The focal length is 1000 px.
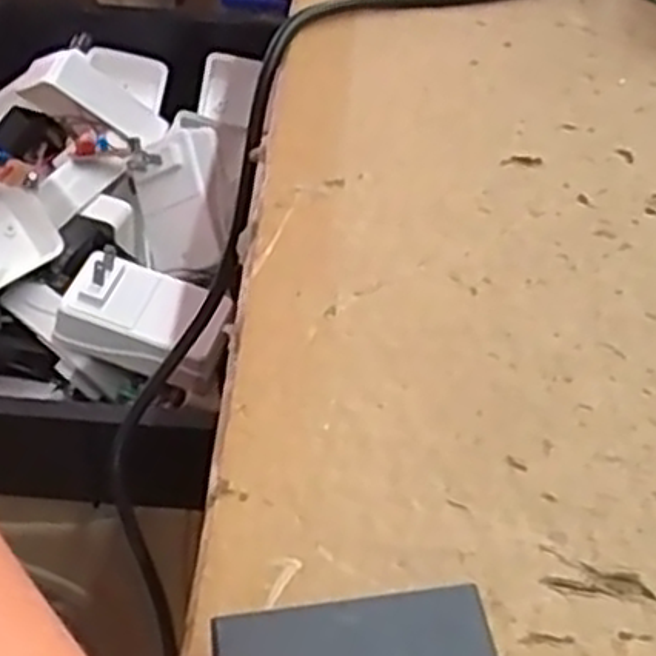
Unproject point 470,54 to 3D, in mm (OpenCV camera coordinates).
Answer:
(45, -87, 320)

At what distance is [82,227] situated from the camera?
578 mm

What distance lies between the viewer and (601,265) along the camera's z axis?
0.263m

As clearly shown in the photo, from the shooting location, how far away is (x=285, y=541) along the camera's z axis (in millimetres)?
205

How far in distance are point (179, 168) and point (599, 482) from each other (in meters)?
0.425

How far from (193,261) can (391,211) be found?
353 millimetres

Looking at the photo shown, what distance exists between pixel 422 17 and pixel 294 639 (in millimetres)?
225

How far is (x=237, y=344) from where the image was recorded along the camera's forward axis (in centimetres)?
23.7

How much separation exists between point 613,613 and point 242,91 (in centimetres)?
56.7

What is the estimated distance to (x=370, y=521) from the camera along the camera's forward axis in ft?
0.682

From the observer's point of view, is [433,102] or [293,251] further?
[433,102]

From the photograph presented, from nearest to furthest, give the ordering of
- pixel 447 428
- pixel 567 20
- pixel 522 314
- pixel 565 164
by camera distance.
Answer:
pixel 447 428 → pixel 522 314 → pixel 565 164 → pixel 567 20

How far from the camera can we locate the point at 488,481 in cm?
21.9

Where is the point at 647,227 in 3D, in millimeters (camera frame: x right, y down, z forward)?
(87, -27, 275)

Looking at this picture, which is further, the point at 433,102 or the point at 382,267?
the point at 433,102

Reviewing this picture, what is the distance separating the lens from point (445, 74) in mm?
312

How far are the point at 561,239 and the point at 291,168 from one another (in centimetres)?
7.5

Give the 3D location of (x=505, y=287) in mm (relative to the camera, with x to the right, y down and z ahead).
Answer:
(45, -10, 255)

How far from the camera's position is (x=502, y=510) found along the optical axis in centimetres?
21.4

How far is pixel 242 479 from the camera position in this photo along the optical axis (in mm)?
211

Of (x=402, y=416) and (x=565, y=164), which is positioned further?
(x=565, y=164)

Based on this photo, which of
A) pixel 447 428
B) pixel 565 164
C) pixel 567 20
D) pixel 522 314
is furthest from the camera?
pixel 567 20

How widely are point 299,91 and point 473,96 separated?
5.3cm
